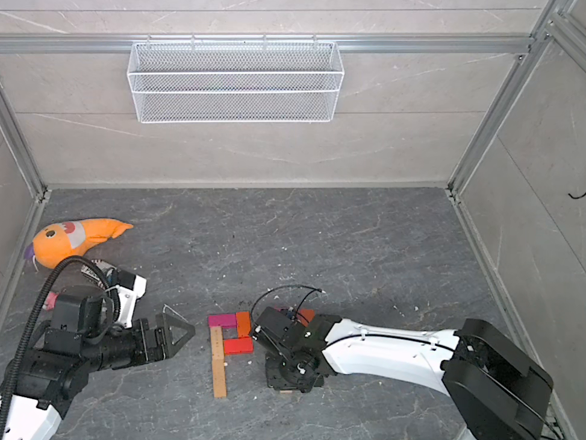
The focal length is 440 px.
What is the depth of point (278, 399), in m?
0.865
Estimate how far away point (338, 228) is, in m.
1.142
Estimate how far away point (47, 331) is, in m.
0.570
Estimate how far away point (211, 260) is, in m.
1.078
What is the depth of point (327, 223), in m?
1.150
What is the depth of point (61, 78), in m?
1.017
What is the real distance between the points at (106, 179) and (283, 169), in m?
0.505
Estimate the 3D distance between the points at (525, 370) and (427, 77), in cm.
74.8
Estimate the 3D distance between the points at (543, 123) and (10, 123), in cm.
122.7
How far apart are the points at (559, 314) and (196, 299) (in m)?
0.772
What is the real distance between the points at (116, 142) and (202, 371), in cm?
62.2
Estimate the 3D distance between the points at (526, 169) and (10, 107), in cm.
122.7
